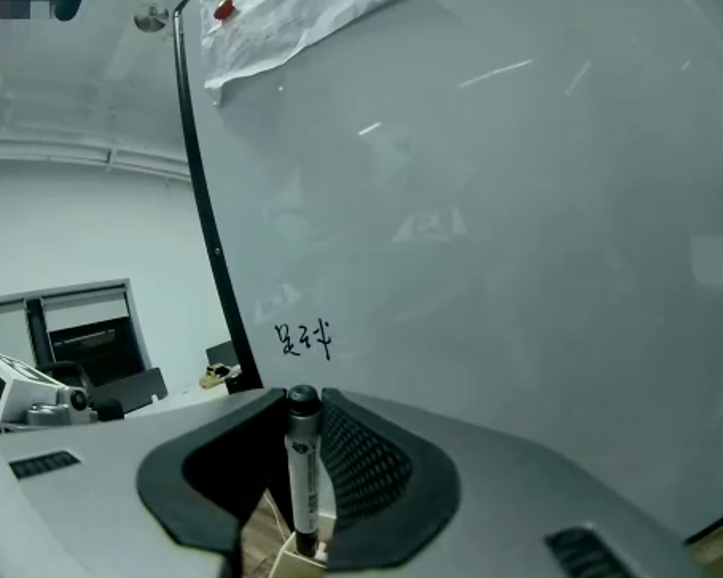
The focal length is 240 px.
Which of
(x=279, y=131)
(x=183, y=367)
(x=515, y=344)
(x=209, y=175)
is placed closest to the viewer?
(x=515, y=344)

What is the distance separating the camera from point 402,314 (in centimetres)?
14.5

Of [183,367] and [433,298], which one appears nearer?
[433,298]

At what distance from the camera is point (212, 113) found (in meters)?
0.169

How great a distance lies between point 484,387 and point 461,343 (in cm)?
3.2

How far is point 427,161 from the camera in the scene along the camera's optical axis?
0.414 ft

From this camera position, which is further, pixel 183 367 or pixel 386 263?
pixel 183 367

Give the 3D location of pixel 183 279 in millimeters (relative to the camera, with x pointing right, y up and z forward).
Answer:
(-1651, 72, 1857)

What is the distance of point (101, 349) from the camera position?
46.89 inches

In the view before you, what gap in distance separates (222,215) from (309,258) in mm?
100

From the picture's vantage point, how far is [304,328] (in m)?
0.170

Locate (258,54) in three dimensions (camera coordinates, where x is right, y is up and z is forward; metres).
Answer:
(-0.079, 0.207, 0.143)

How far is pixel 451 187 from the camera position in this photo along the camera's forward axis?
0.409 feet

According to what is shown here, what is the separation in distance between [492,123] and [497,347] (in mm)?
121

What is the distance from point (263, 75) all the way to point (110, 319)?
228.0 cm

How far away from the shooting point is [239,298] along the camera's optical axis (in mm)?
188

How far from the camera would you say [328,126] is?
0.457 feet

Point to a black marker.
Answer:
(301, 484)

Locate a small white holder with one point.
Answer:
[277,575]
